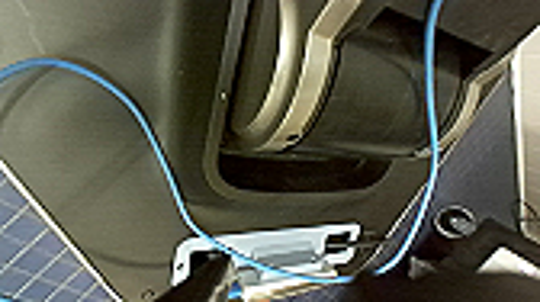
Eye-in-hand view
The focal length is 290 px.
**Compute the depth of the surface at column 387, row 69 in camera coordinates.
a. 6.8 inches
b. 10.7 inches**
a. 6.8 inches

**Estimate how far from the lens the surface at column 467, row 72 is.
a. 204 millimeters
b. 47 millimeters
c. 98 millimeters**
a. 204 millimeters

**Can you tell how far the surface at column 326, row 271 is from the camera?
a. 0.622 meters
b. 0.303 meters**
b. 0.303 meters

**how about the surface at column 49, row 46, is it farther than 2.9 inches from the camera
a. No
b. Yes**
b. Yes

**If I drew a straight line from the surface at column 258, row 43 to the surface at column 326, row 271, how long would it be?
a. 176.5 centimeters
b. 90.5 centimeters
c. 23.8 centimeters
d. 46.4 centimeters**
c. 23.8 centimeters

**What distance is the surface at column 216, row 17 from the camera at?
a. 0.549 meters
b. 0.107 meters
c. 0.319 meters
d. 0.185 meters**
d. 0.185 meters

